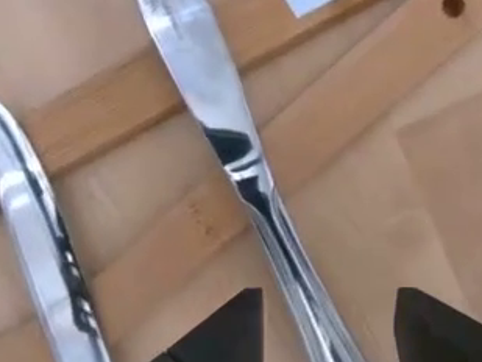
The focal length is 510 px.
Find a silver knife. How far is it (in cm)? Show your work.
Position in the image: (49, 262)
Edge pixels: (18, 255), (67, 238)
Apparent size = √((67 - 18)² + (255 - 238)²) = 52 px
Actual size ≈ 1.5 cm
Distance = focal length · actual size / apparent size = 510 · 1.5 / 52 = 14.7 cm
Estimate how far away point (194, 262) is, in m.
0.16
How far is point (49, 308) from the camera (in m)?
0.15
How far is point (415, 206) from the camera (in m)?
0.17
